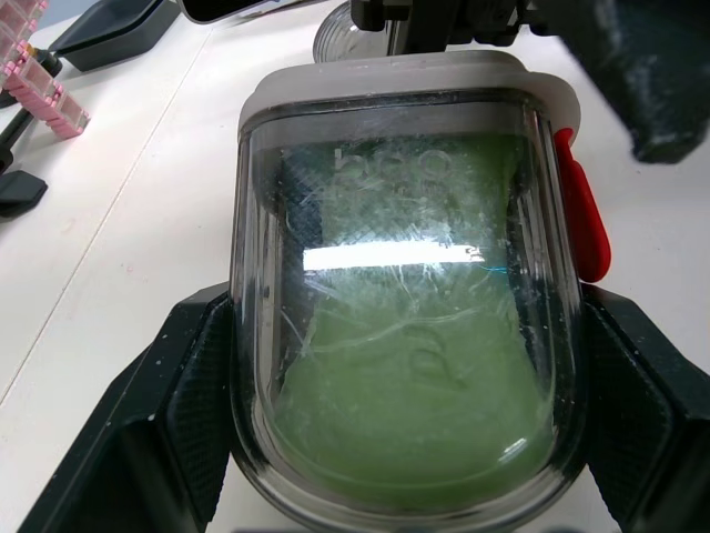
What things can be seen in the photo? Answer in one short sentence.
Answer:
A clear container with a red tab, black gripper fingers, a pink object and some dark items are on or over a white table.
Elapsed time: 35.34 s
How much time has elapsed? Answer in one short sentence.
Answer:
The elapsed time is 35.34 s.
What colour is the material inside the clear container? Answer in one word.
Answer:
Green
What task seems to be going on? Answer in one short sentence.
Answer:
The gripper seems to be grasping a clear container on the table.
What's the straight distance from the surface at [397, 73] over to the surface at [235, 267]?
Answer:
approx. 47 millimeters
